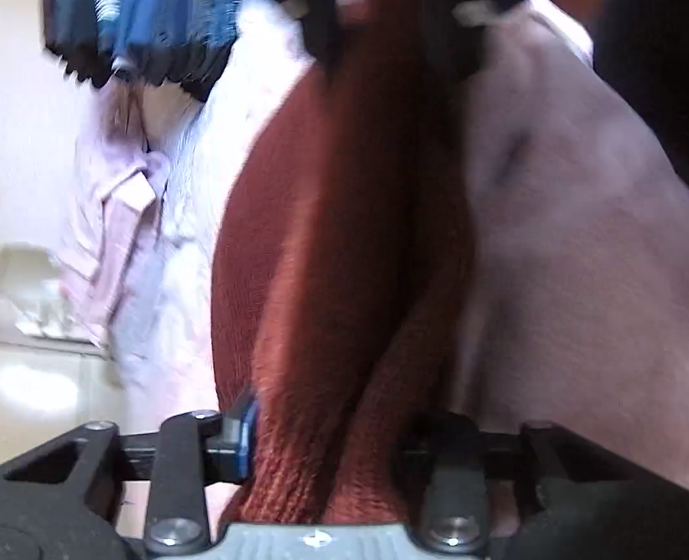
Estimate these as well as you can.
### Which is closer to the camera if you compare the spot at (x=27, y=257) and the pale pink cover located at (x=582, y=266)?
The pale pink cover located at (x=582, y=266) is closer to the camera.

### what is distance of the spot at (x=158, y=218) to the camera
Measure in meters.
Its depth is about 1.002m.

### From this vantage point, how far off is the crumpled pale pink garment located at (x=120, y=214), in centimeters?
98.5cm from the camera.

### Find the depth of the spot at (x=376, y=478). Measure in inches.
It's 3.8in away.

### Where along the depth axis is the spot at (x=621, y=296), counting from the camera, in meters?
That's 0.118m.

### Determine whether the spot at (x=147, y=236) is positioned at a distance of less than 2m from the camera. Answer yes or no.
yes

